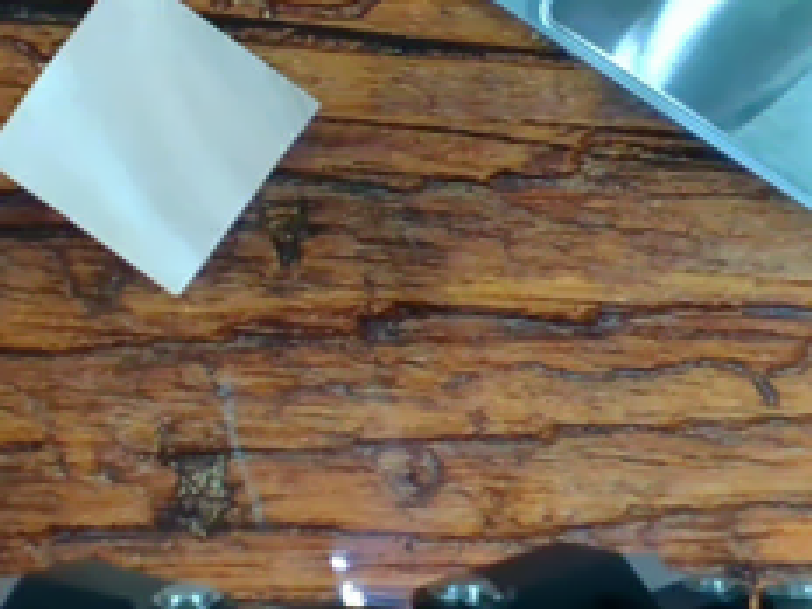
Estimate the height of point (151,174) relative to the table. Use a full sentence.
Measured up from the table, point (151,174) is at 6.4 centimeters.

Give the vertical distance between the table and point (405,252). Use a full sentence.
Point (405,252) is 0.0 centimeters above the table.

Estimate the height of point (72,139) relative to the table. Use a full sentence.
Measured up from the table, point (72,139) is at 6.7 centimeters.

